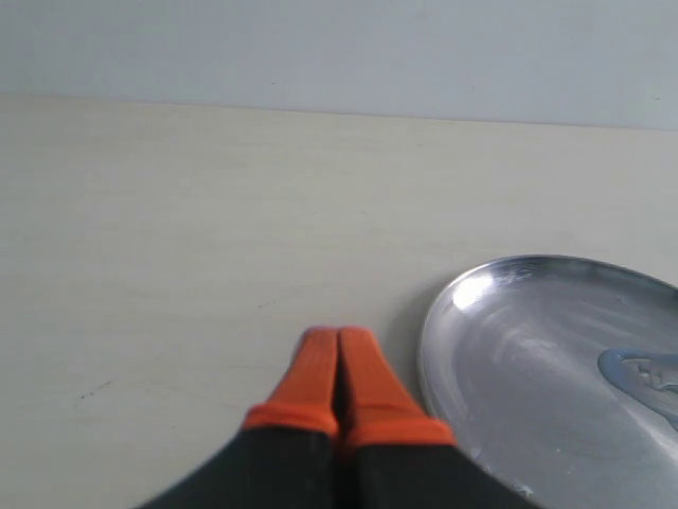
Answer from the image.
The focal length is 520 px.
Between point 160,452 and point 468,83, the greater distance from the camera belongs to point 468,83.
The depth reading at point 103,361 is 32 centimeters.
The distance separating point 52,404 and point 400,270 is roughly 25 centimeters.
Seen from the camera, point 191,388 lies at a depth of 31 centimeters.
